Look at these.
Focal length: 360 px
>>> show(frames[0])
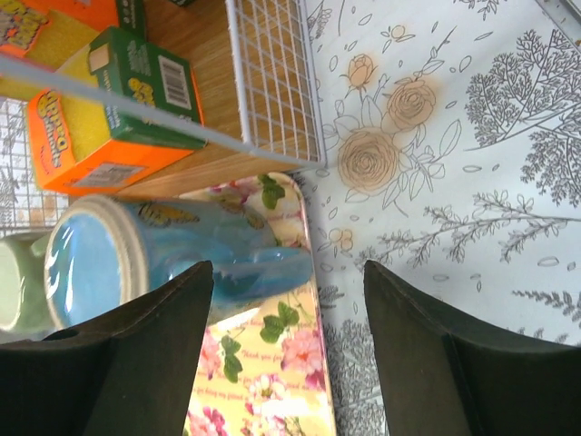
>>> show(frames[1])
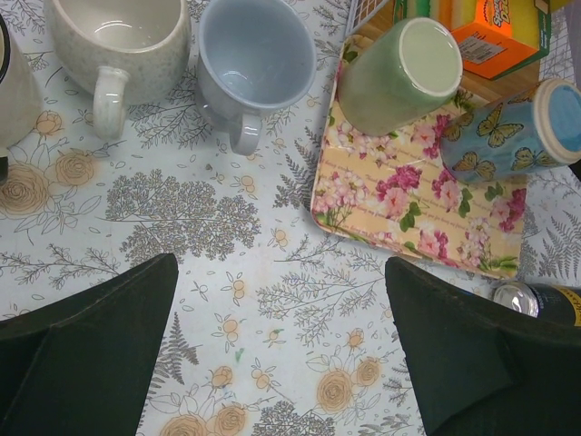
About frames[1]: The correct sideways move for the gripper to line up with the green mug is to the right.
